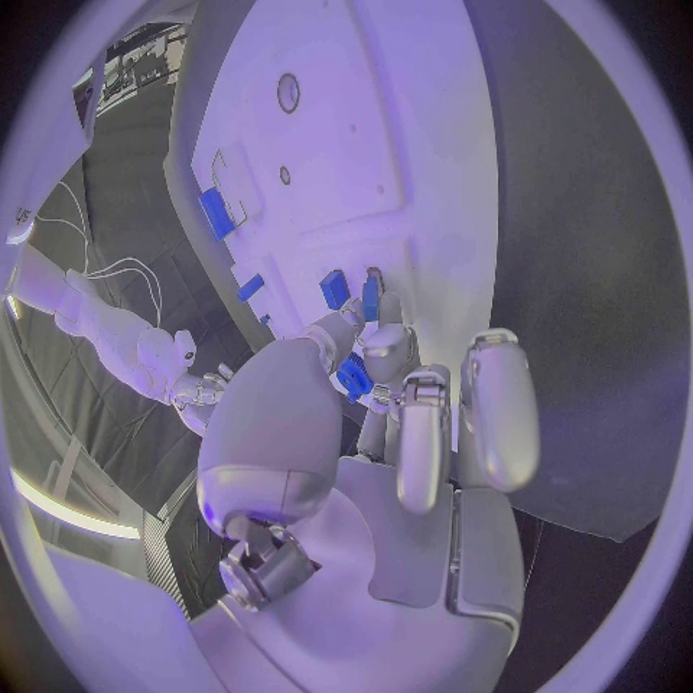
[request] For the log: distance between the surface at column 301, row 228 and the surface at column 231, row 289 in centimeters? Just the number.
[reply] 41.4
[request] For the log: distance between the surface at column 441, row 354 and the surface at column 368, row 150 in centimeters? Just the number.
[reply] 12.3
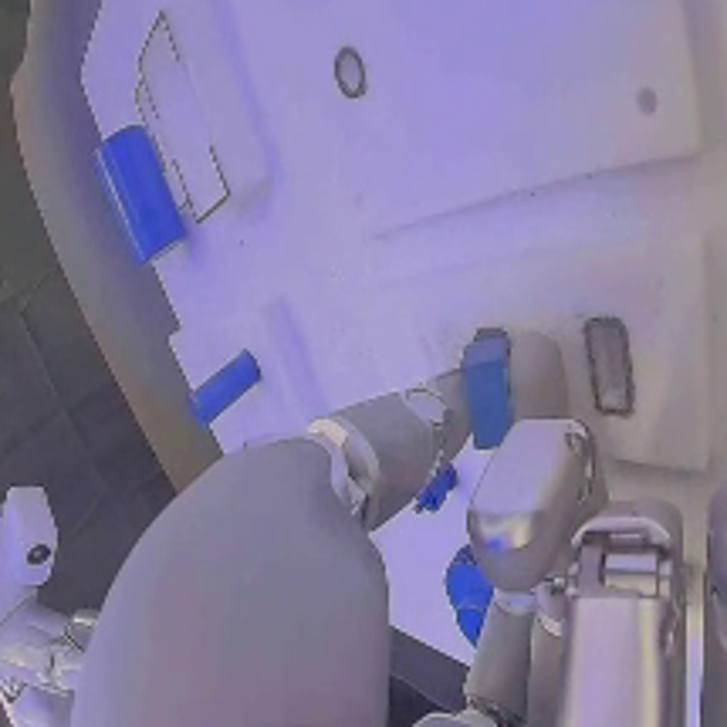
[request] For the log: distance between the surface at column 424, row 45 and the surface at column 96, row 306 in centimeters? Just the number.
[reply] 56.0
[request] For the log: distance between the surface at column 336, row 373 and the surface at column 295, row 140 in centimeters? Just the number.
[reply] 8.5
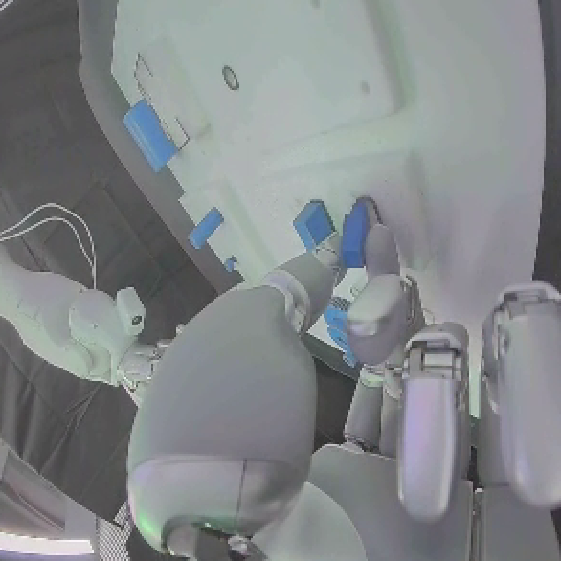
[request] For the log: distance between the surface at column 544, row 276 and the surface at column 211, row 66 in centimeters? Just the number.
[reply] 19.8
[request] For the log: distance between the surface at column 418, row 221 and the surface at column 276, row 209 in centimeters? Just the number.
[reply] 11.9
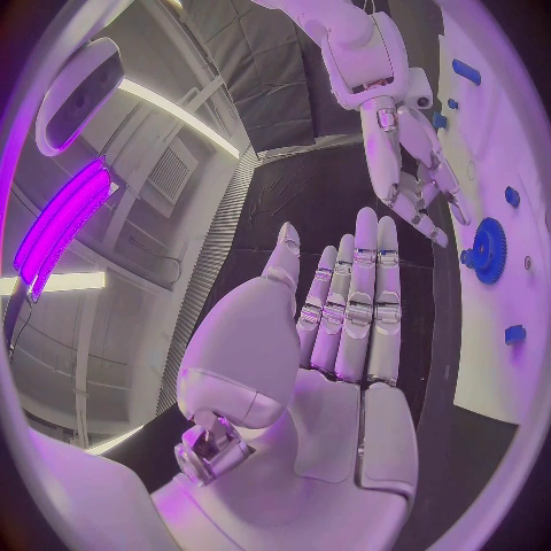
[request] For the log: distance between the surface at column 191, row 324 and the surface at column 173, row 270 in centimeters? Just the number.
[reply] 75.5
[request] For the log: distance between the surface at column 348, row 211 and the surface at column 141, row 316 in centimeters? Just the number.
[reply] 213.3
